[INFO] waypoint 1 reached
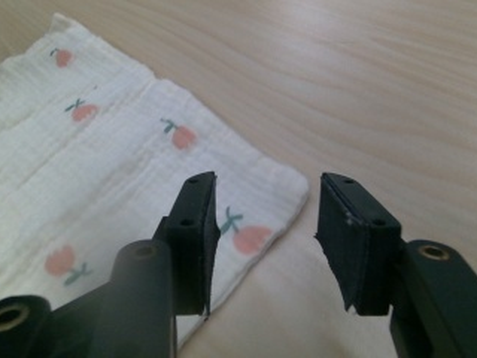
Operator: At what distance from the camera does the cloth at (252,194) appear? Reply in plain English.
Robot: 6.6 in, roughly.
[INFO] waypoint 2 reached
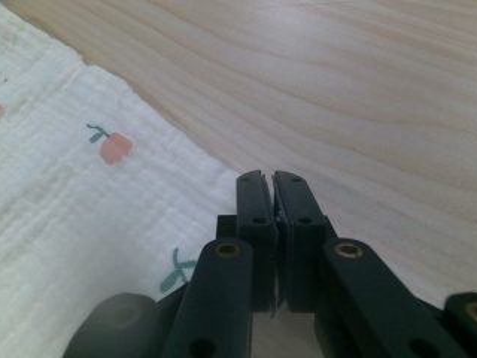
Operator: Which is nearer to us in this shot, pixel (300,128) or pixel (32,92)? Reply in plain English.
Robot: That's pixel (300,128).
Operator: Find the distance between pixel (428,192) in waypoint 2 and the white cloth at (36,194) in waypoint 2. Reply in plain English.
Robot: 6.0 in or so.
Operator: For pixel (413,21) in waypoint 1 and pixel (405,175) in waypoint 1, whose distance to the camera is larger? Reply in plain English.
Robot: Pixel (413,21) in waypoint 1 sits farther back.
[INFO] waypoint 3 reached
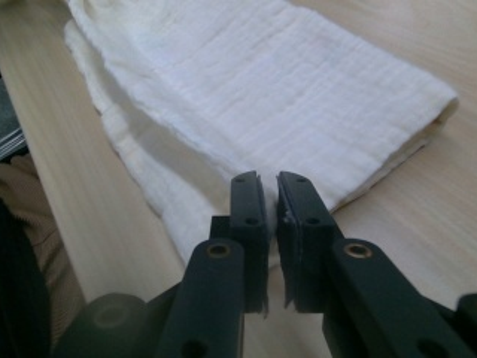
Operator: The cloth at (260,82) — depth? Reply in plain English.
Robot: That's 7.3 in.
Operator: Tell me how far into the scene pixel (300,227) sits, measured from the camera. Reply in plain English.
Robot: Close to 3.0 in.
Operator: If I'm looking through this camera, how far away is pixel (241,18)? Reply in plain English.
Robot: Somewhere near 8.3 in.
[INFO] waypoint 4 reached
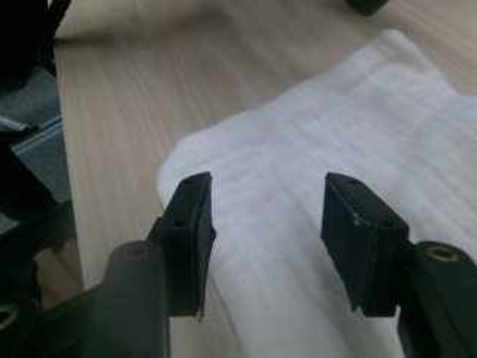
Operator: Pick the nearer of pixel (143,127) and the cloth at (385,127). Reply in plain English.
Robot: Should be the cloth at (385,127).
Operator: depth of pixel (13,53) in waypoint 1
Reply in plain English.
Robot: Its depth is about 11.0 in.
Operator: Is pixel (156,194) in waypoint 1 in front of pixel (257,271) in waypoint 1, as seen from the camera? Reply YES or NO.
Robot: NO
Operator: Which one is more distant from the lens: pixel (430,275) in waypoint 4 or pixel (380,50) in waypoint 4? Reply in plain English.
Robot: I'd go with pixel (380,50) in waypoint 4.
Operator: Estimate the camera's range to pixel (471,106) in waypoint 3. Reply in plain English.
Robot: Close to 6.1 in.
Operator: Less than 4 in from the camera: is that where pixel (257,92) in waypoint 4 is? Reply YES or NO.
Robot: NO
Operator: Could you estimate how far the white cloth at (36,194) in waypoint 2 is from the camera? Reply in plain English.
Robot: Depth: 5.4 in.
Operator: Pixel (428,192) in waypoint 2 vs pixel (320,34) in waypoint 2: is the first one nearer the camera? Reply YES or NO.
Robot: YES
